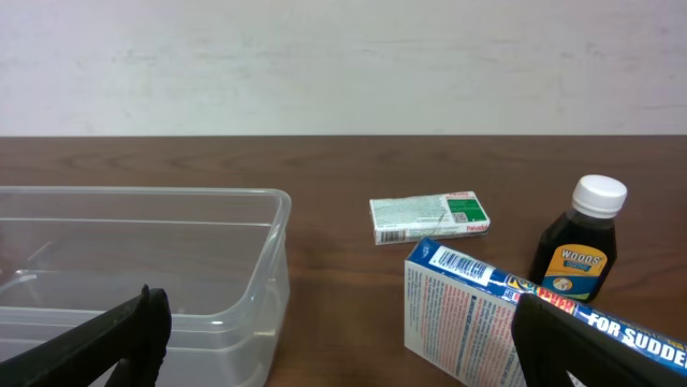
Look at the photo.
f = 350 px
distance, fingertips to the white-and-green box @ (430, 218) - 28.4 cm
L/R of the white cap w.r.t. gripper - Right
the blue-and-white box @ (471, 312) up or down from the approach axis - Down
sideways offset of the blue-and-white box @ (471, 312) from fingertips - Right by 7.4 cm
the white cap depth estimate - 24.2 cm
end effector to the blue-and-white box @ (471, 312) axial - 8.0 cm
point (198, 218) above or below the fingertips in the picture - Above
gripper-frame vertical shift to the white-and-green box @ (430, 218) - Down by 10.5 cm
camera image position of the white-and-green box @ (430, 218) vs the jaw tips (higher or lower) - Higher
